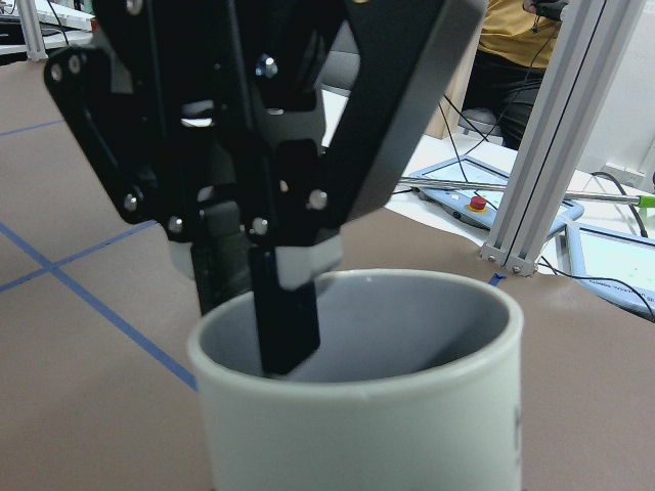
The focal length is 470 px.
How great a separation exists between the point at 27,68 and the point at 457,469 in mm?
1322

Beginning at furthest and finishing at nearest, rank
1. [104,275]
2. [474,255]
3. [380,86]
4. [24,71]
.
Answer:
[24,71], [474,255], [104,275], [380,86]

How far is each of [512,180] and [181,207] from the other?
1.590ft

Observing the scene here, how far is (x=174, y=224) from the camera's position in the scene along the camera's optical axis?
0.509 feet

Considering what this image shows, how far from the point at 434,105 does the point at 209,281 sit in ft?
0.303

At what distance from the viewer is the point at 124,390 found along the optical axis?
408 mm

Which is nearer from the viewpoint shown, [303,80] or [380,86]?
[380,86]

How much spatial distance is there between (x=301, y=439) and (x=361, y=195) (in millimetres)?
58

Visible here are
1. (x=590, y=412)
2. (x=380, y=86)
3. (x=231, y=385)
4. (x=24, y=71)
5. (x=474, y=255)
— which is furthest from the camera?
(x=24, y=71)

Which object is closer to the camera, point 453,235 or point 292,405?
point 292,405

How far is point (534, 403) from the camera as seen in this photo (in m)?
0.438

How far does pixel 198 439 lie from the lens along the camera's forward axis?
377 mm

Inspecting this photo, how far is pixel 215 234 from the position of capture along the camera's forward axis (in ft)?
0.510

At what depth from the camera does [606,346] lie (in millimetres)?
509

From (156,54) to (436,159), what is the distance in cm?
107.9

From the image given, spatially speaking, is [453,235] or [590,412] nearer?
[590,412]

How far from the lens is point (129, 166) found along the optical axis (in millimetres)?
156

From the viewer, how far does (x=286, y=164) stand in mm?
127

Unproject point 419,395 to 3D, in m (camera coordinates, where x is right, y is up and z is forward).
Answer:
(0.019, -0.032, 0.099)

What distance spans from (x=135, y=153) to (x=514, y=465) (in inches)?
5.78

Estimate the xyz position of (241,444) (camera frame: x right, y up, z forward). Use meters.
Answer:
(-0.023, -0.054, 0.126)

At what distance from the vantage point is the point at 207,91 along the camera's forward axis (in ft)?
0.418

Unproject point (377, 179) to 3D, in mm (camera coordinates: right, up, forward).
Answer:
(12, 16, 116)
